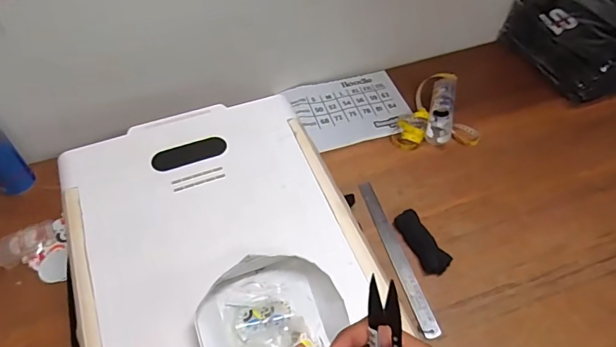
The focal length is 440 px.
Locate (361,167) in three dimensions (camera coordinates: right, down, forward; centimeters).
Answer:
(11.4, -1.3, 93.7)

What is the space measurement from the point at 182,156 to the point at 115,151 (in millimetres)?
112

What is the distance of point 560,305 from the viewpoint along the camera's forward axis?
0.766m

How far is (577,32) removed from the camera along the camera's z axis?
3.430ft

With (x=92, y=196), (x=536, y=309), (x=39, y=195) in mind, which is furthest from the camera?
(x=39, y=195)

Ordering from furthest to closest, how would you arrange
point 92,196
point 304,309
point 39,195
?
point 39,195, point 92,196, point 304,309

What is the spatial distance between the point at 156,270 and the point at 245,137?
0.852 feet

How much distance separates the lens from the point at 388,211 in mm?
883

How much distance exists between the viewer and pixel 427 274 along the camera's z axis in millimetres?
795

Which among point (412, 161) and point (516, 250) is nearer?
point (516, 250)

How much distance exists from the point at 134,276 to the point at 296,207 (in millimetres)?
253

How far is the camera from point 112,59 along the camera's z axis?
985 mm

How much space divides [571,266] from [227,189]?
645mm

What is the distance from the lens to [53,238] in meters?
0.823

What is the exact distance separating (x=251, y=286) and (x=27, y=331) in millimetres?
441

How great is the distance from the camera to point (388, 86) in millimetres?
1096

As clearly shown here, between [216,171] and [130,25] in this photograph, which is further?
[130,25]

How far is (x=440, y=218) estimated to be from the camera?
0.870 meters

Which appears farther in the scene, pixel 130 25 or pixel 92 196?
pixel 130 25

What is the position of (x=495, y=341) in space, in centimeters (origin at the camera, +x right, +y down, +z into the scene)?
(31.4, 28.2, 73.5)

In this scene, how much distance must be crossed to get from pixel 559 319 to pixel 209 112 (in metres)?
0.716

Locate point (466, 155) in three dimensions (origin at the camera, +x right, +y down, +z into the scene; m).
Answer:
(0.344, -0.039, 0.949)

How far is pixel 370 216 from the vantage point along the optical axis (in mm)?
867
